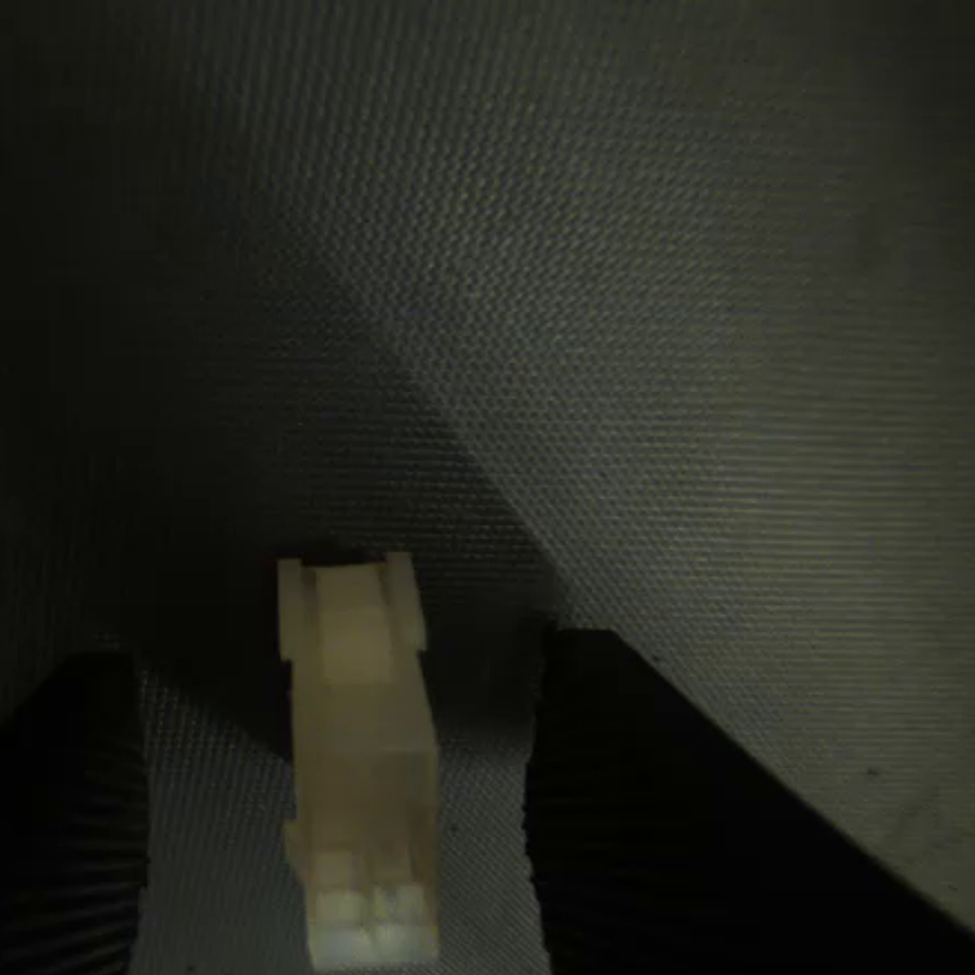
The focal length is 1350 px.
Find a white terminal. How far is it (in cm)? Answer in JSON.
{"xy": [361, 835], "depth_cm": 11.3}
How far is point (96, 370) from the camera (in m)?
0.13
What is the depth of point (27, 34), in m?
0.11
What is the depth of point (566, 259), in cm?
12.4
